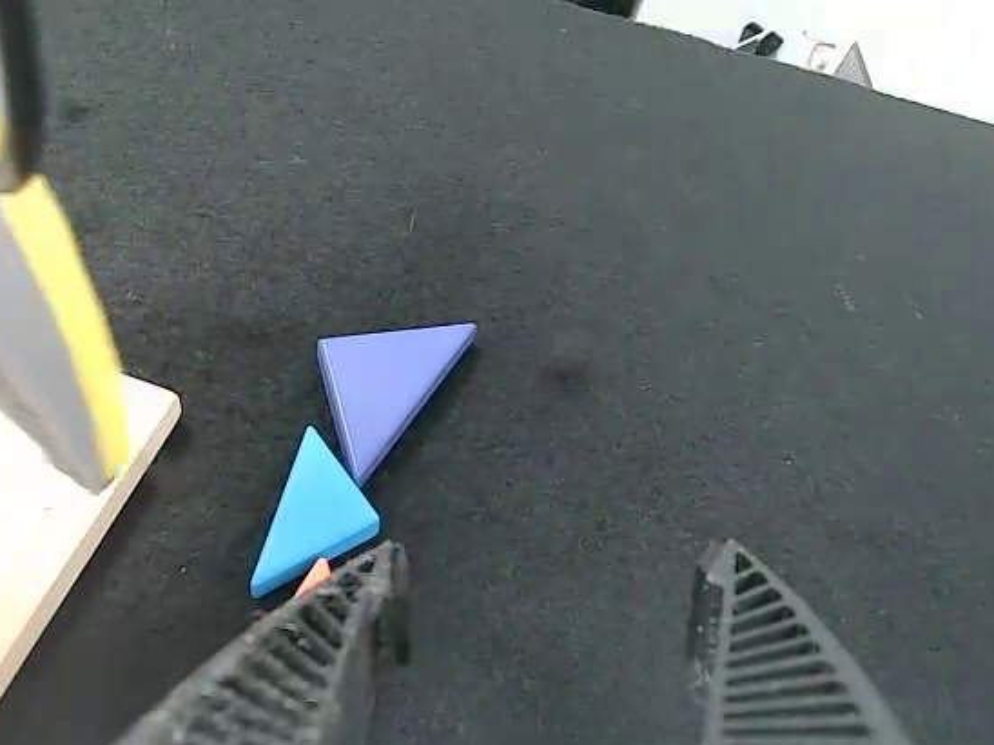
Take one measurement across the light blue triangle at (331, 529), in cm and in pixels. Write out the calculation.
Physical size ≈ 2.2 cm
Opposite edges: (277, 510), (365, 542)
Apparent size = sqrt((365 - 277)^2 + (542 - 510)^2) = 94 px
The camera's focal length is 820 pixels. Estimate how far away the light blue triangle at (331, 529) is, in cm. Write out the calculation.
Depth = focal length * physical size / apparent size = 820 * 2.2 / 94 = 19.2 cm
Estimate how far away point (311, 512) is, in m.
0.193
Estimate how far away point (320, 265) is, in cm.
25.0
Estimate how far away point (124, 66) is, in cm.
28.9
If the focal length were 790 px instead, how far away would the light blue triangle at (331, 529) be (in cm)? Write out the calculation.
Depth = focal length * physical size / apparent size = 790 * 2.2 / 94 = 18.5 cm
